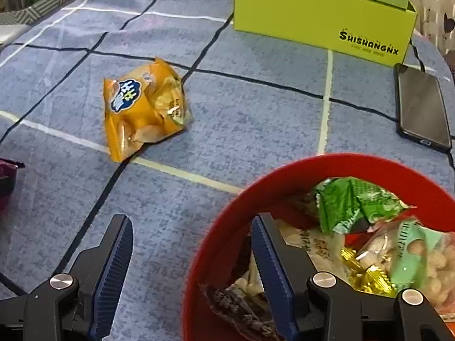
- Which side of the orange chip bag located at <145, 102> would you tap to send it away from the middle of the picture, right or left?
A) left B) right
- B) right
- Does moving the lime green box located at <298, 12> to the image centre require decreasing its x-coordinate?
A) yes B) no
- A) yes
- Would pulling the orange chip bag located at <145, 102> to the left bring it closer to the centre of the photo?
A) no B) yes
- A) no
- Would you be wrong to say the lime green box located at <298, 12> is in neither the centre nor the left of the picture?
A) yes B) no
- B) no
